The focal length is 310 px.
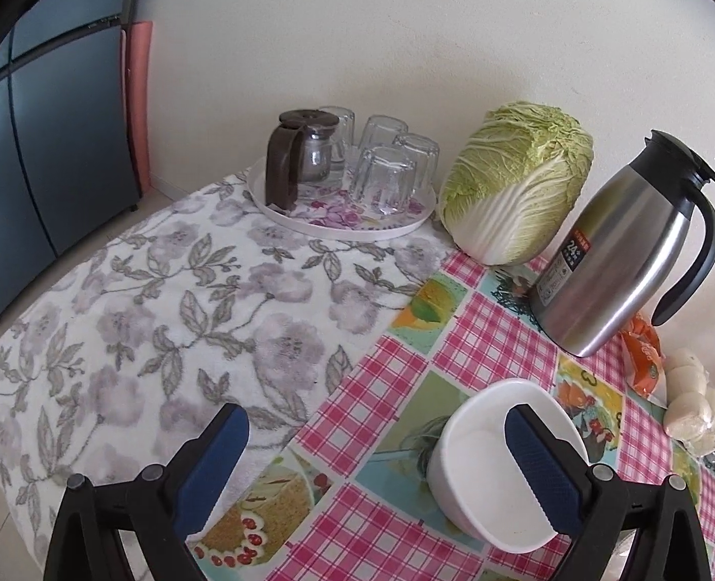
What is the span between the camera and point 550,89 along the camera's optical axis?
1.012ft

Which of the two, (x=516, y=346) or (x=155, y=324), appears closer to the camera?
(x=155, y=324)

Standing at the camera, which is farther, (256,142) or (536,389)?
(256,142)

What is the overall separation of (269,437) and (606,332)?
35.7 cm

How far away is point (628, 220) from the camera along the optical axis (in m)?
0.206

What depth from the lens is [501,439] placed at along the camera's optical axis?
0.213 metres

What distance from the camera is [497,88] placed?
35.4cm

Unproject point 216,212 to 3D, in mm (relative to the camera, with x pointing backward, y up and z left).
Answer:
(-361, 102, 179)

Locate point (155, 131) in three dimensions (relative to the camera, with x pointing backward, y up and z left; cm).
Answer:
(-90.4, 63.4, 78.4)

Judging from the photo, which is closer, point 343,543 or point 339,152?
point 343,543

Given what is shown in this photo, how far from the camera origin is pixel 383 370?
0.815 ft

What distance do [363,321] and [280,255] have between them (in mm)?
117

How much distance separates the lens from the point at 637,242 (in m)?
0.204

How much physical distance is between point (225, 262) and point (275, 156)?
4.94 inches

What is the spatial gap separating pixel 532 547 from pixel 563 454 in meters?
0.114

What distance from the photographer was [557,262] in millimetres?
298

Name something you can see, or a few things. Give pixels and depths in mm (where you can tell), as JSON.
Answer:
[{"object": "dark cabinet", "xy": [46, 147]}, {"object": "steel thermos jug", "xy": [615, 264], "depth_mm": 228}, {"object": "cabbage", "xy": [518, 183], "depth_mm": 264}, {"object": "white squarish bowl", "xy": [483, 457], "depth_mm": 202}]

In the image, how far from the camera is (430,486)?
0.180 metres
